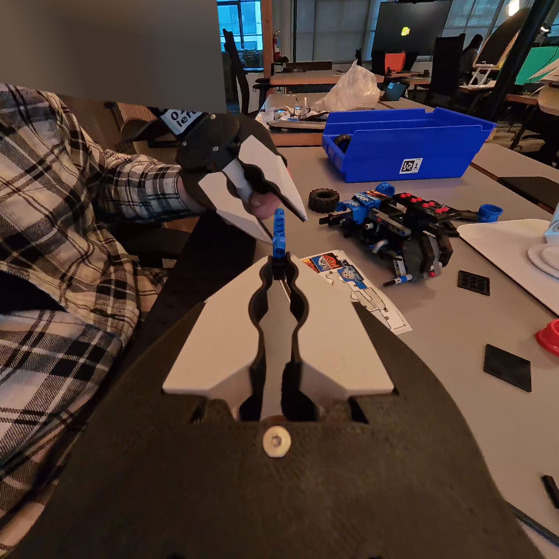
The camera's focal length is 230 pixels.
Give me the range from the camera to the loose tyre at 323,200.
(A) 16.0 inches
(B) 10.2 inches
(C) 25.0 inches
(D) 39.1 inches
A
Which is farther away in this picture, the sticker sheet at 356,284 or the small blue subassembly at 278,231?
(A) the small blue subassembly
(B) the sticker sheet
B
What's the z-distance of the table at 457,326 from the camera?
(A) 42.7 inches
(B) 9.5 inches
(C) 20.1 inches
B
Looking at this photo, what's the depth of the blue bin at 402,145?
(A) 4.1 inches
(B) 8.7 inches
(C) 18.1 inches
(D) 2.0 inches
C
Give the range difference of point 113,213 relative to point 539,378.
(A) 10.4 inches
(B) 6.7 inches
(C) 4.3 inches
B
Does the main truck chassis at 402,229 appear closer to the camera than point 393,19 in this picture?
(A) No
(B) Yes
B
